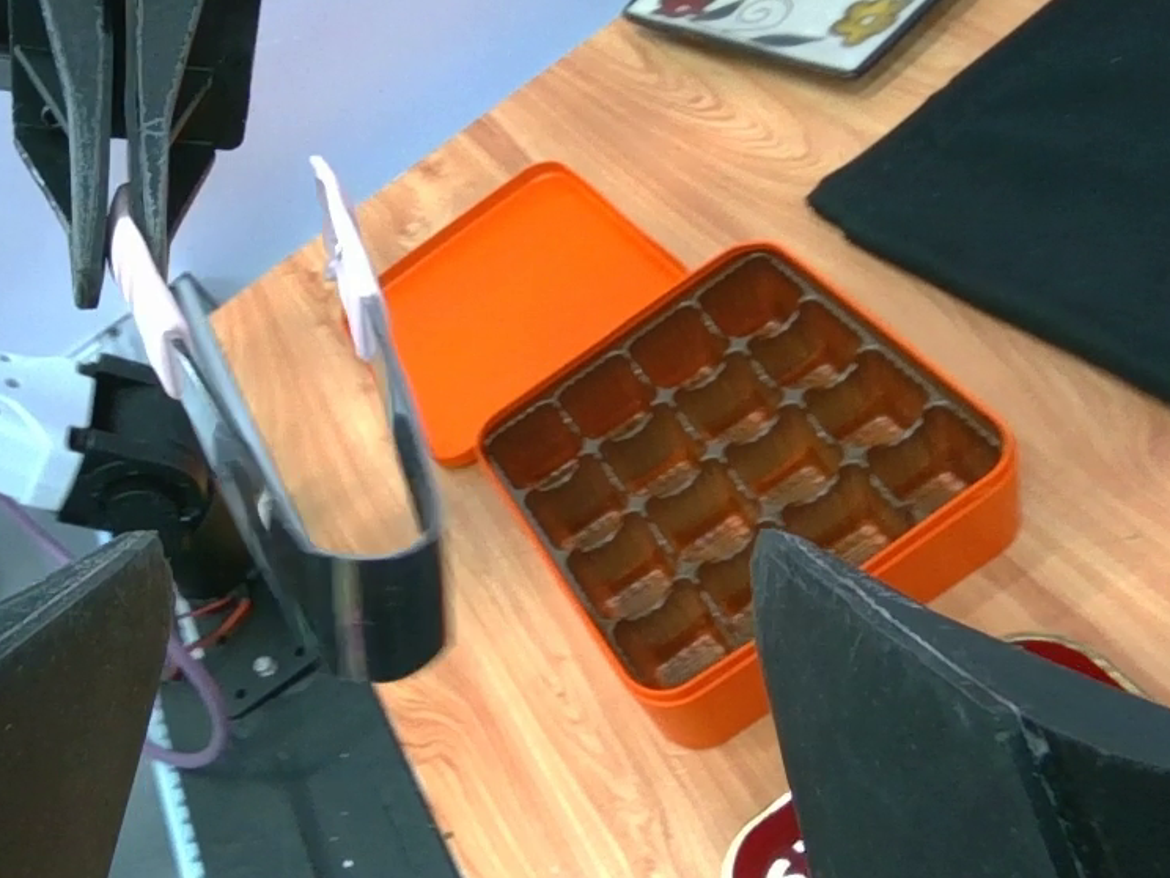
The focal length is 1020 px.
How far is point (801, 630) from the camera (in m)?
0.123
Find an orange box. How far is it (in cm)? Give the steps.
Position in the image: (686, 411)
Opposite edges: (537, 539), (838, 294)
Size in the image = √((838 − 537)² + (539 − 294)²) = 388 px
Physical size ≈ 18.2 cm
Distance from the camera = focal length × physical size / size in the image = 1020 × 18.2 / 388 = 47.8 cm
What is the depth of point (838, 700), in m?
0.112
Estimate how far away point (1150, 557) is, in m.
0.401
